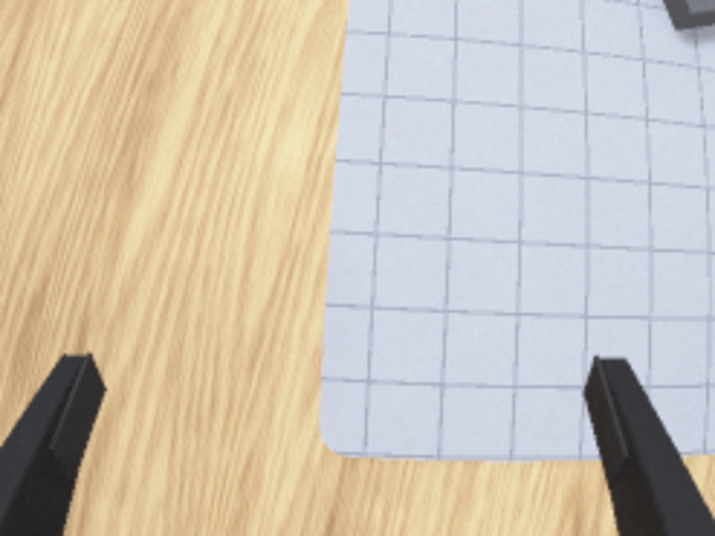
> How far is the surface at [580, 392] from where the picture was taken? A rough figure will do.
30 centimetres.
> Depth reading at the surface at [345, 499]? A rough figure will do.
30 centimetres.
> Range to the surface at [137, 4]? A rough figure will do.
33 centimetres.
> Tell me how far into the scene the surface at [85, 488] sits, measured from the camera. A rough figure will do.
30 centimetres.
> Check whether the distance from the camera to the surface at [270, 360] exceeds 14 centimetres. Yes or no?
Yes.
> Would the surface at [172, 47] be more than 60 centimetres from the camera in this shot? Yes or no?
No.
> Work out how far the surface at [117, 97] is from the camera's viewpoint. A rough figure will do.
32 centimetres.
